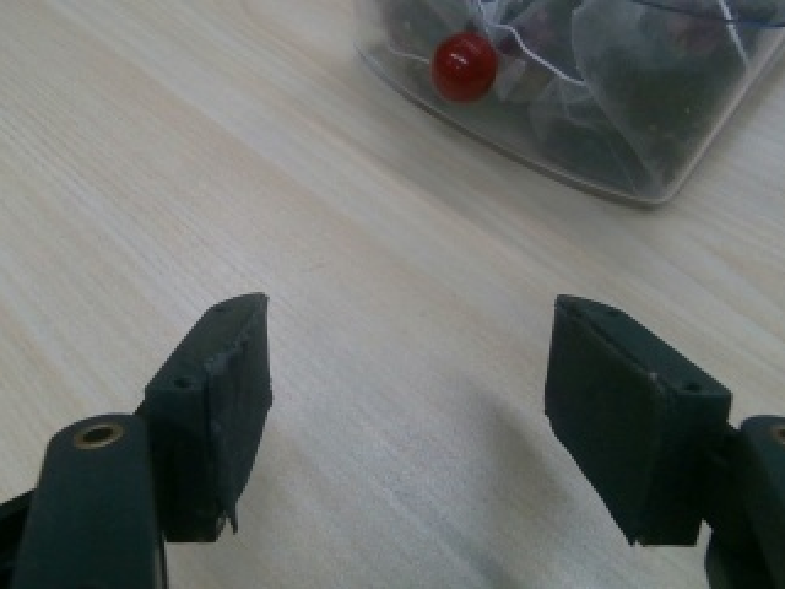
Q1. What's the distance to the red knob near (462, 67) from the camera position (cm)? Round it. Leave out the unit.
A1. 13

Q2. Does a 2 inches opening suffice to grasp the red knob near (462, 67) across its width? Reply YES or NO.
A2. YES

